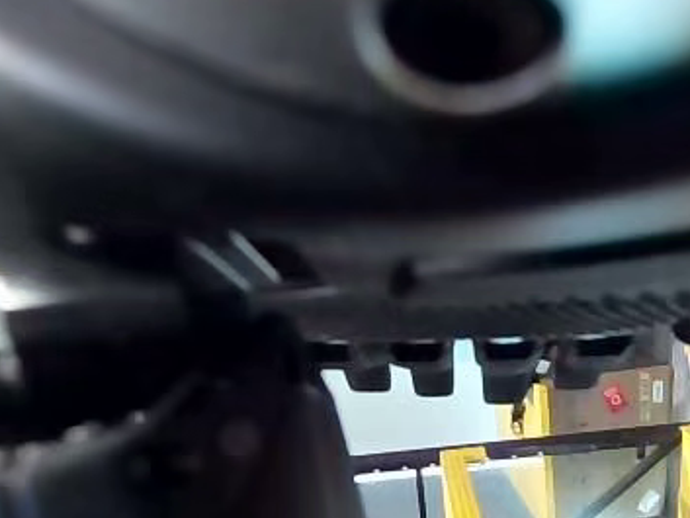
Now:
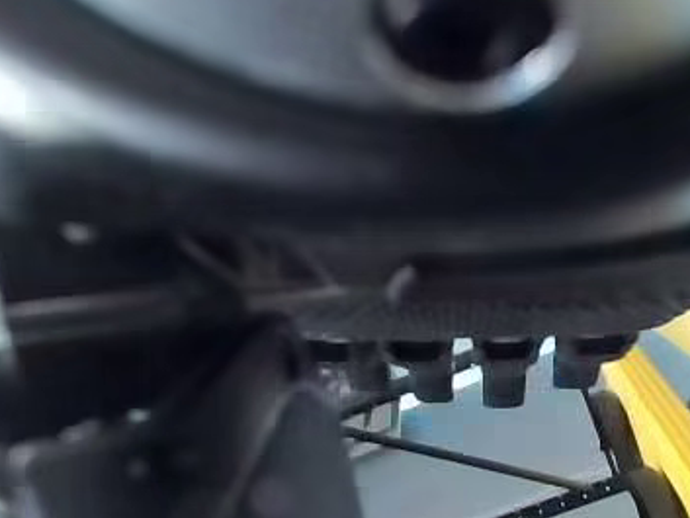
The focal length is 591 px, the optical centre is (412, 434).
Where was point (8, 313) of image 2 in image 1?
on the gripper
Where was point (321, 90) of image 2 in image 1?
moved
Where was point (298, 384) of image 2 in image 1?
on the gripper
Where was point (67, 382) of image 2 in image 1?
on the gripper
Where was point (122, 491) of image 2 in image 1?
on the gripper
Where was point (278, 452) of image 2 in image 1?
on the gripper
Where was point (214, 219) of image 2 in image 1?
on the gripper
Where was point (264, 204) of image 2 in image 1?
on the gripper
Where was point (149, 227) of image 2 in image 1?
on the gripper
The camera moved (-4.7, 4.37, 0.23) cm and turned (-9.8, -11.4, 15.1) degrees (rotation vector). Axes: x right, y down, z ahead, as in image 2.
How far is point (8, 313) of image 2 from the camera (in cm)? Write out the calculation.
In image 1: it moves with the camera, so can't triangulate
Depth ≈ 5.2 cm
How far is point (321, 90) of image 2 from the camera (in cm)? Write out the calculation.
In image 1: it moved, so can't triangulate
Depth ≈ 4.4 cm
